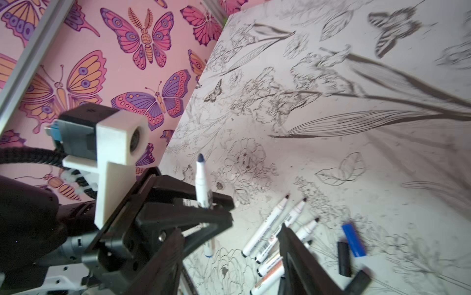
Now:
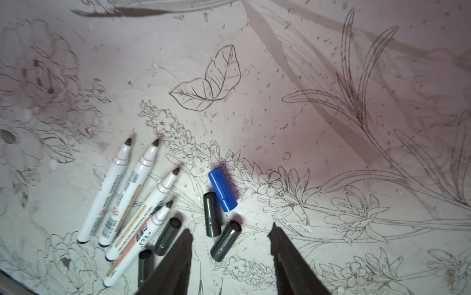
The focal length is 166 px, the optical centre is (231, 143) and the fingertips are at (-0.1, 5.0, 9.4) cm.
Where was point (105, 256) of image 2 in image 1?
[257, 270]
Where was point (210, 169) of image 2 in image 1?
[341, 224]
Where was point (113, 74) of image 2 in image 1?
[282, 162]
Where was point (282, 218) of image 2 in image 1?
[415, 283]
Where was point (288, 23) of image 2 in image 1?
[398, 143]
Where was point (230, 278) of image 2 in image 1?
out of view
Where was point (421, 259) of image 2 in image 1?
out of view
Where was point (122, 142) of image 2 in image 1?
[282, 197]
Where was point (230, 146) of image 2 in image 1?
[359, 211]
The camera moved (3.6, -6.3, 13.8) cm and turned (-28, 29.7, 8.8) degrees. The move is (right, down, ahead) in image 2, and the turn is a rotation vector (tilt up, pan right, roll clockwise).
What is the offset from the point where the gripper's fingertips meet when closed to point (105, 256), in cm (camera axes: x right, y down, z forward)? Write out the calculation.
In image 1: (257, 270)
Lens distortion: small
Corrected for the turn = (257, 270) rotated by (28, -29.7, -8.8) degrees = (181, 173)
Disparity in y = 173 - 256 = -83 px
Pixels from centre = 173 - 143 = 30 px
Depth = (focal length × move down - pixels from centre × move ahead) / disparity = (166 × (-6.3) - 30 × 13.8) / (-83) = (-1045.8 - 414) / (-83) = -1459.8 / (-83) = 17.6 cm
Right of the camera ≈ -13.3 cm
Down from the camera ≈ 11.2 cm
From the fingertips = (right, down, depth) - fingertips = (-13.3, 11.2, 17.6) - (-0.1, 5.0, 9.4) = (-13.2, 6.2, 8.2) cm
Is that point where the fingertips would close? no
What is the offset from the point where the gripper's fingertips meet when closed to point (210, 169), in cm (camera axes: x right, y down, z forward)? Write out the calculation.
In image 1: (341, 224)
Lens distortion: small, but non-square pixels can throw off triangulation
Estimated depth ≈ 15.1 cm
Right of the camera ≈ -1.9 cm
Down from the camera ≈ 2.2 cm
From the fingertips = (right, down, depth) - fingertips = (-1.9, 2.2, 15.1) - (-0.1, 5.0, 9.4) = (-1.8, -2.8, 5.7) cm
Is that point where the fingertips would close? no
